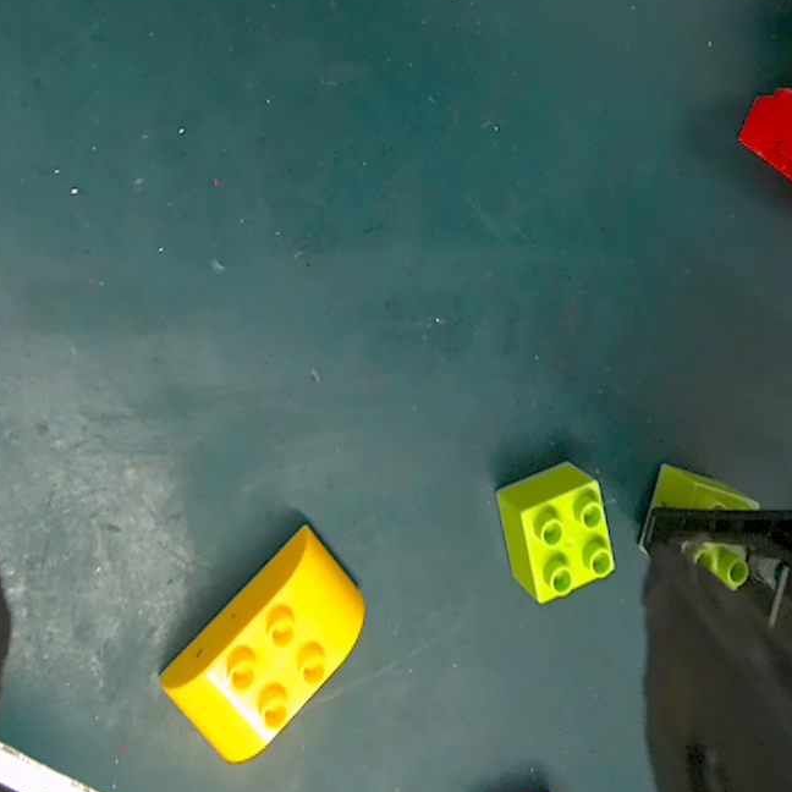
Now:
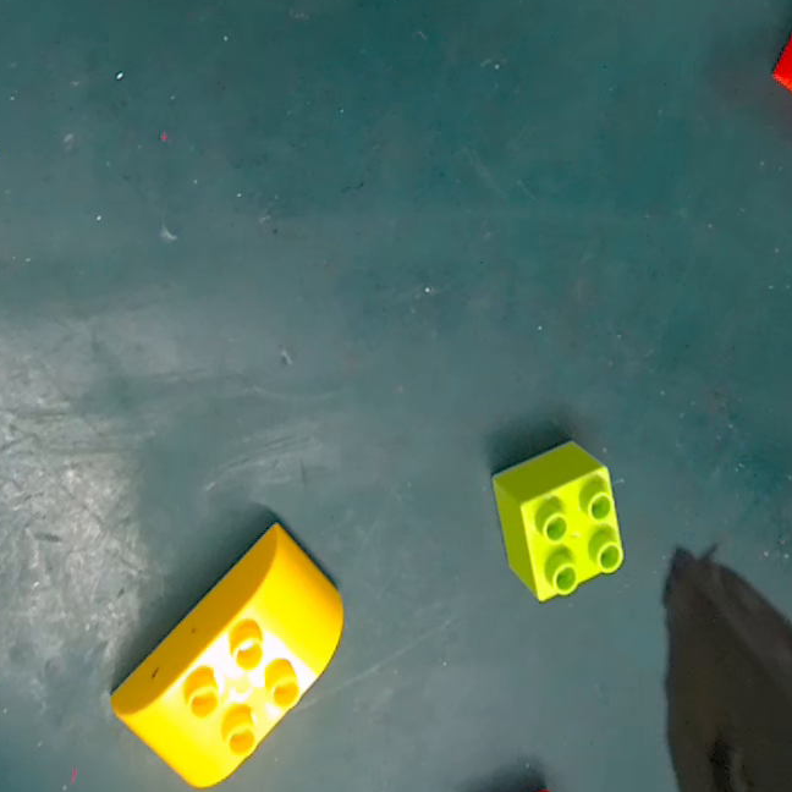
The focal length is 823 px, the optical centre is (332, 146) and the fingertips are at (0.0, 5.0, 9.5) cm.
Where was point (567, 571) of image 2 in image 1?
[563, 574]
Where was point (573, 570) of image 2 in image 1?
[569, 573]
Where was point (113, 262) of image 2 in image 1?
[171, 288]
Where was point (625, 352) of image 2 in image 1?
[613, 382]
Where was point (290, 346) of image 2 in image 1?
[319, 366]
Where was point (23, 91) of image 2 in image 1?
[103, 142]
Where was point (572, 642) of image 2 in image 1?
[569, 648]
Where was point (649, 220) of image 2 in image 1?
[632, 264]
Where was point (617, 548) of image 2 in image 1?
[608, 555]
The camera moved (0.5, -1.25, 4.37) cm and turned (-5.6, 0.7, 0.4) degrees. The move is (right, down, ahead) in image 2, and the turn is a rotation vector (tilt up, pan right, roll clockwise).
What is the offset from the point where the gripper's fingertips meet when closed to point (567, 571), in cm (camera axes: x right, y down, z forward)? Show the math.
Same point in image 1: (563, 574)
Lens distortion: small
Corrected for the turn = (563, 574) rotated by (5.6, -0.7, -0.4) degrees = (545, 474)
Parallax in y = 474 - 571 = -97 px
Pixels from centre = 474 - 146 = 328 px
Depth = (focal length × move down - pixels from centre × move ahead) / parallax = (823 × (-1.25) - 328 × 4.37) / (-97) = (-1028.75 - 1433.36) / (-97) = -2462.11 / (-97) = 25.4 cm
Right of the camera ≈ 7.3 cm
Down from the camera ≈ 12.3 cm
From the fingertips = (right, down, depth) - fingertips = (7.3, 12.3, 25.4) - (0.0, 5.0, 9.5) = (7.3, 7.3, 15.9) cm
Would the fingertips close on that exact spot? no
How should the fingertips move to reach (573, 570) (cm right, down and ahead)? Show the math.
Same point in image 1: (569, 573)
Lens distortion: small
Corrected for the turn = (569, 573) rotated by (5.6, -0.7, -0.4) degrees = (551, 473)
Parallax in y = 473 - 570 = -97 px
Pixels from centre = 473 - 146 = 327 px
Depth = (focal length × move down - pixels from centre × move ahead) / parallax = (823 × (-1.25) - 327 × 4.37) / (-97) = (-1028.75 - 1428.99) / (-97) = -2457.74 / (-97) = 25.3 cm
Right of the camera ≈ 7.5 cm
Down from the camera ≈ 12.3 cm
From the fingertips = (right, down, depth) - fingertips = (7.5, 12.3, 25.3) - (0.0, 5.0, 9.5) = (7.5, 7.3, 15.8) cm
Would the fingertips close on that exact spot? no
